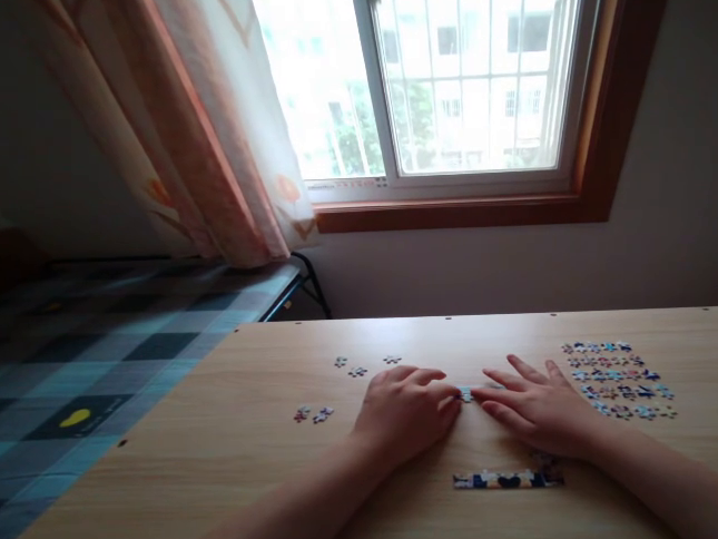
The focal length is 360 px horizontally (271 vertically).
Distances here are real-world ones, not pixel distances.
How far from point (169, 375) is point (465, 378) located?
1.919 ft

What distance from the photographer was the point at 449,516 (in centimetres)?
24.9

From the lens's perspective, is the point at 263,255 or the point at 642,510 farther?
the point at 263,255

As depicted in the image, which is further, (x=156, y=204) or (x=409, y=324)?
(x=156, y=204)

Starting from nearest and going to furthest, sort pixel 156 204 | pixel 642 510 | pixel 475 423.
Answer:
pixel 642 510 < pixel 475 423 < pixel 156 204

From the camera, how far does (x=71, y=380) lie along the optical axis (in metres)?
0.769

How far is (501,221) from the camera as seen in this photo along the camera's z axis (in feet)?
3.596

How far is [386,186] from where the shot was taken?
48.69 inches

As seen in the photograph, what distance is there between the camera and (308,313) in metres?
1.294

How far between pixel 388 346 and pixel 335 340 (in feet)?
0.298

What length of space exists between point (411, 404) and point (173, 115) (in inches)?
39.34

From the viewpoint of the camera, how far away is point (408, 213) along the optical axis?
1.181 m

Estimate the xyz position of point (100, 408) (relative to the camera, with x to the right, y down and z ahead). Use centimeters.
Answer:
(-42.2, 31.5, 67.9)

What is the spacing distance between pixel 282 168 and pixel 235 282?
0.457 meters

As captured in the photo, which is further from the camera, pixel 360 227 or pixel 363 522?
pixel 360 227

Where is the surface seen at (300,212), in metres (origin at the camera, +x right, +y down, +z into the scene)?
(-0.165, -0.222, 1.230)

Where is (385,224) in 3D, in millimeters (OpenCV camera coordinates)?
(90, -186, 1202)

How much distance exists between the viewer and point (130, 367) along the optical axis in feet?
2.568

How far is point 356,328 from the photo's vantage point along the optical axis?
1.937 ft

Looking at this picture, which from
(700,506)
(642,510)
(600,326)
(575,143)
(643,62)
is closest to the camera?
(700,506)

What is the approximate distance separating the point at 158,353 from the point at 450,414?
696mm

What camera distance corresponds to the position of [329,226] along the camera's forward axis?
1.243 meters

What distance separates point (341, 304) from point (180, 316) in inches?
19.31
